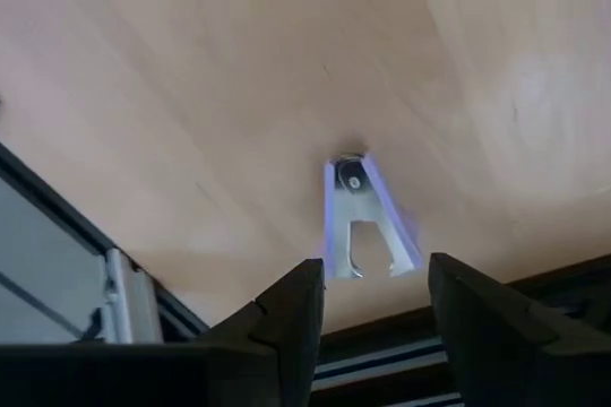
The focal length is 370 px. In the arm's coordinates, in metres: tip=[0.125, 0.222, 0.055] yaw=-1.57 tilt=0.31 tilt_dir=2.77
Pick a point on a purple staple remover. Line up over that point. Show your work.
Purple staple remover: at (359, 202)
Spot straight below the gripper: (380, 168)
Gap right in the image: about -0.008 m
Gap up in the image: about -0.015 m
Image right, in the arm's axes = (cos(yaw), sin(yaw)) = (cos(-1.57), sin(-1.57)) = (0.001, -1.000)
Image up, in the arm's axes = (-sin(yaw), cos(yaw)) = (1.000, 0.001)
Move = gap right * image right + gap up * image up = -0.008 * (0.001, -1.000) + (-0.015) * (1.000, 0.001) = (-0.015, 0.008) m
Goal = tip + move = (0.125, 0.222) + (-0.015, 0.008) = (0.110, 0.230) m
Length of the move = sqrt((-0.015)^2 + 0.008^2) = 0.017 m
Already lined up (within 0.02 m)? 0.017 < 0.02, so yes
